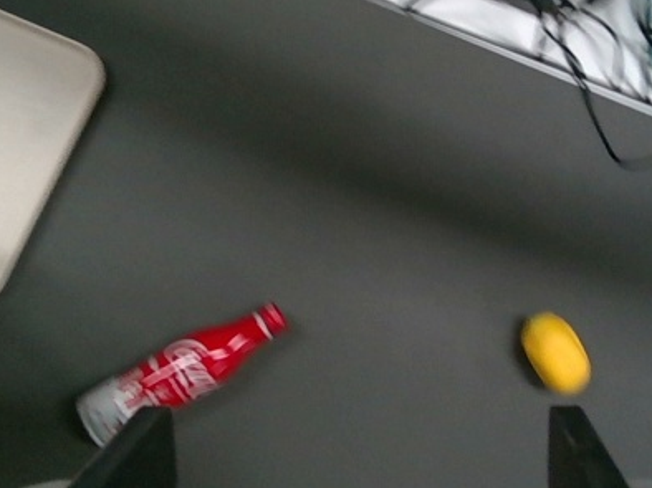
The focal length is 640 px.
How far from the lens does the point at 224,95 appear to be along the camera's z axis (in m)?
0.65

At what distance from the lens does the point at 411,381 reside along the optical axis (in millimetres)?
651

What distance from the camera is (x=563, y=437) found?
120mm

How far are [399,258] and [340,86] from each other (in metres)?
0.19

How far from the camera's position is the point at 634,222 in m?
0.68

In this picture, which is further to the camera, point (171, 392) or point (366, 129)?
point (366, 129)

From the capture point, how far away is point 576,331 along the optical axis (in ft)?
2.19

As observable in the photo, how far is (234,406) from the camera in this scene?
63.6cm

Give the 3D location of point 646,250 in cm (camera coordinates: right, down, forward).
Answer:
(35.6, 0.8, 67.9)

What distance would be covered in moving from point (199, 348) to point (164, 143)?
0.20 m

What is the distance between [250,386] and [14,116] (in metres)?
0.34

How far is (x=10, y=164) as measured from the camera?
0.63 metres

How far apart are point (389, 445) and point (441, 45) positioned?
1.383ft

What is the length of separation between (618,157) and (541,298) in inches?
7.22

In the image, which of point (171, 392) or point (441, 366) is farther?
point (441, 366)

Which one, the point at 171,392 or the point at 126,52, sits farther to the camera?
the point at 126,52

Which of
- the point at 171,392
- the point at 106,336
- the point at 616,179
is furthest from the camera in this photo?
the point at 616,179

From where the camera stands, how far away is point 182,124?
64.6 cm

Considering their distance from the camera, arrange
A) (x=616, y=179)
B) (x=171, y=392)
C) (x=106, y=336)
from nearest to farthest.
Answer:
(x=171, y=392) → (x=106, y=336) → (x=616, y=179)

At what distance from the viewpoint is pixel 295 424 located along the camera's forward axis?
64.0cm

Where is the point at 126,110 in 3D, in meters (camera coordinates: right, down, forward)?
(-0.195, -0.133, 0.643)

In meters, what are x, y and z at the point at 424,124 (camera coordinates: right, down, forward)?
(0.105, -0.127, 0.666)

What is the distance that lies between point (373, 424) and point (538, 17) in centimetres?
47.5
